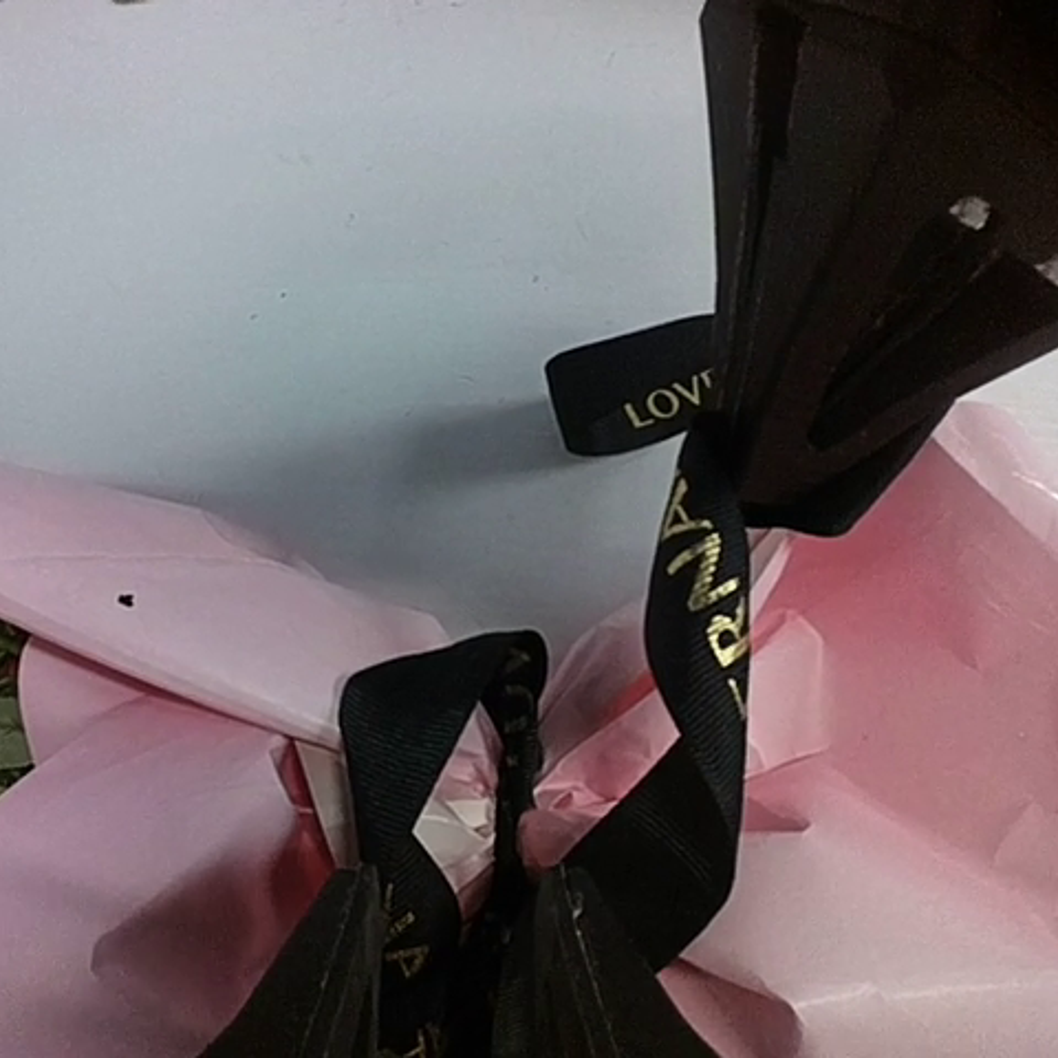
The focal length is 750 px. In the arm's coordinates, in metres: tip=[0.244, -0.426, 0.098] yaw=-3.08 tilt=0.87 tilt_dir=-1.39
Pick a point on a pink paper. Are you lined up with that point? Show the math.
Pink paper: pixel (937, 743)
Going straight down, the gripper lands at: (481, 887)
Offset right in the image ≈ 0.092 m
Offset up in the image ≈ 0.019 m
Image right, in the arm's axes = (cos(yaw), sin(yaw)) = (cos(-3.08), sin(-3.08)) = (-0.998, -0.062)
Image up, in the arm's axes = (-sin(yaw), cos(yaw)) = (0.062, -0.998)
Move = offset right · image right + offset up · image up = 0.092 · (-0.998, -0.062) + 0.019 · (0.062, -0.998) = (-0.091, -0.025) m
Goal = tip + move = (0.244, -0.426) + (-0.091, -0.025) = (0.153, -0.451) m
Distance to move = √((-0.091)² + (-0.025)²) = 0.094 m
Lined up (within 0.02 m)? 0.094 ≥ 0.02, so no
